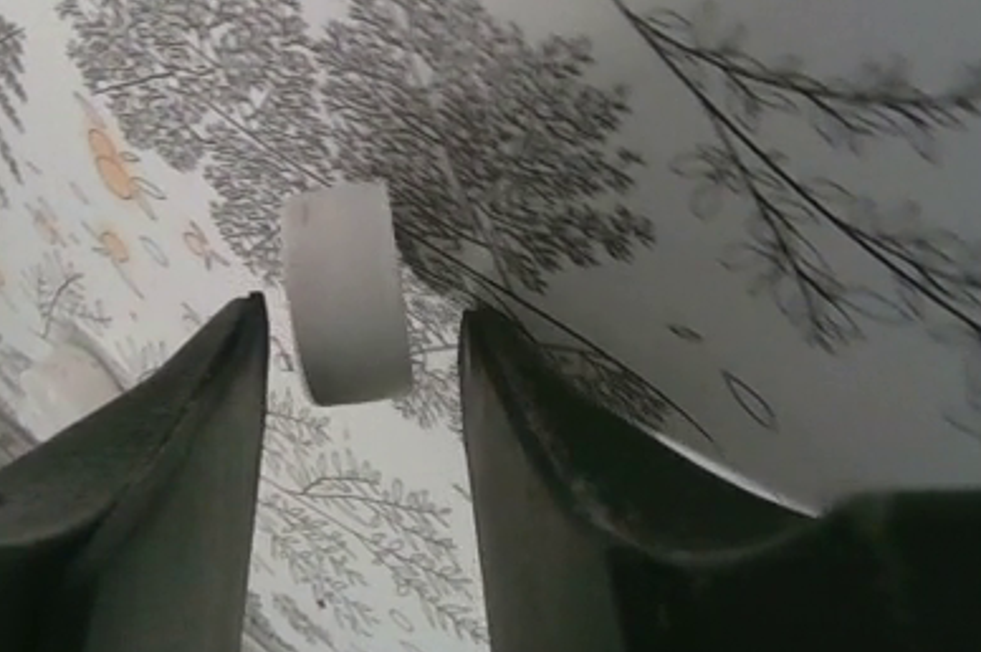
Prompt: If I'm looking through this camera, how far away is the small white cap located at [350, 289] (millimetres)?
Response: 134 millimetres

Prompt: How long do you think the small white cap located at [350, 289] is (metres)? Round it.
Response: 0.03 metres

